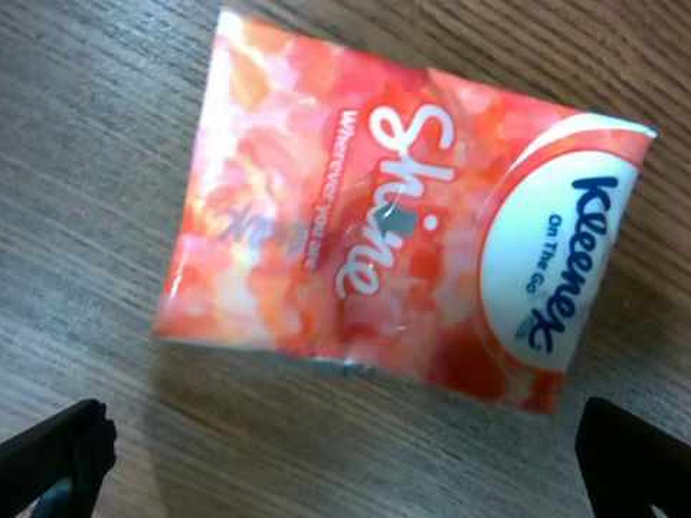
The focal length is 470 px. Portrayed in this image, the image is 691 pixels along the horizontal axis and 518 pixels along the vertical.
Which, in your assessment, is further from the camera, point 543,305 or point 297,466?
point 297,466

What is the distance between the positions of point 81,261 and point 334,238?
6.6 centimetres

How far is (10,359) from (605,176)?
13.0 centimetres

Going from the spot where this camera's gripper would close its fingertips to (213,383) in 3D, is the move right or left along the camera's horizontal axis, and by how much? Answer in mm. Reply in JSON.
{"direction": "left", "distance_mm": 30}

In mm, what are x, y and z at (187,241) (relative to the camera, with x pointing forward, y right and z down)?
(71, -24, -3)

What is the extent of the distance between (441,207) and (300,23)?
5.3 centimetres

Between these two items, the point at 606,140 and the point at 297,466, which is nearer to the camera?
the point at 606,140

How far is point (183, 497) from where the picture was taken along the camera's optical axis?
11.7 centimetres

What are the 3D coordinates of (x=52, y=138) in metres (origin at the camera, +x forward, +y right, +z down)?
(0.099, -0.063, -0.026)

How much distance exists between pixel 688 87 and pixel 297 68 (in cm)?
9.0

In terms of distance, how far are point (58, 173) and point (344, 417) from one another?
0.281ft

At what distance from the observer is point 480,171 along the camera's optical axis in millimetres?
72

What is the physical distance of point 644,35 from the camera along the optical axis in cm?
9.9

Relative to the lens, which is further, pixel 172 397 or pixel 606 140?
pixel 172 397

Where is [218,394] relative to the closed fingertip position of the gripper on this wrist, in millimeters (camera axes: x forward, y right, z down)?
(17, -29, -1)

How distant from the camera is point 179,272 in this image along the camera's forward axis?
0.235ft

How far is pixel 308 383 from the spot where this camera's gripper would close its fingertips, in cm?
1.9

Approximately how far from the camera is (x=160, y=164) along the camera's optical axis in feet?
0.33

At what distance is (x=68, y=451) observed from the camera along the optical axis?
0.267 feet

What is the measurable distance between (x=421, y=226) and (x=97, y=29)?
79 mm

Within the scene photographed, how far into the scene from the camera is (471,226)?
2.89 inches

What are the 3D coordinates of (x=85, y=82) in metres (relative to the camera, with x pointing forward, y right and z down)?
(0.097, -0.054, -0.037)

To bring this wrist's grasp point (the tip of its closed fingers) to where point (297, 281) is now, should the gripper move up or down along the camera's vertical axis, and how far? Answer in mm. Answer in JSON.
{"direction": "up", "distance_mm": 30}

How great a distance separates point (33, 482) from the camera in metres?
0.07

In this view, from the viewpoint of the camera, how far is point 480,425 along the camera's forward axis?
4.57 inches
